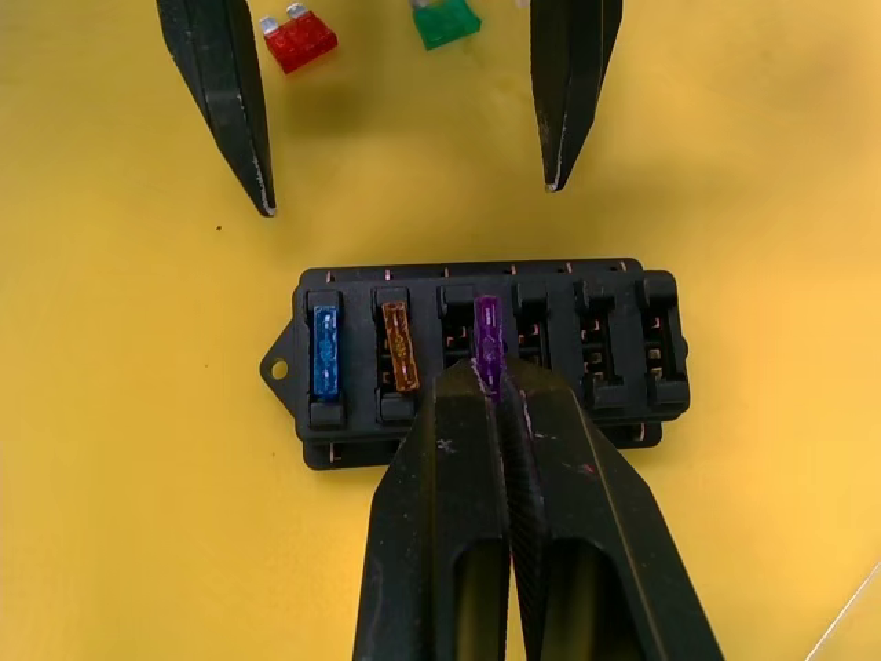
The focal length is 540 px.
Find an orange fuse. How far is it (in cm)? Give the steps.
Location: (398, 349)
Endpoints: (392, 302), (408, 392)
Size in pixels = √((408 - 392)² + (392 - 302)²) = 91 px
Actual size ≈ 2.0 cm
Depth = focal length × actual size / size in pixels = 540 × 2.0 / 91 = 11.9 cm
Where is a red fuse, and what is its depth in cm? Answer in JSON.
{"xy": [300, 40], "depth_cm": 15.4}
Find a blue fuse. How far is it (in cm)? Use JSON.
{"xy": [325, 349], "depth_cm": 11.6}
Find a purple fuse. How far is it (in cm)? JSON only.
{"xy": [485, 332], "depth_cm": 10.1}
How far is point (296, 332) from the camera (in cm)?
12.1
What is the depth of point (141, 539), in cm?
13.1
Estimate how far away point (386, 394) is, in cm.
11.8
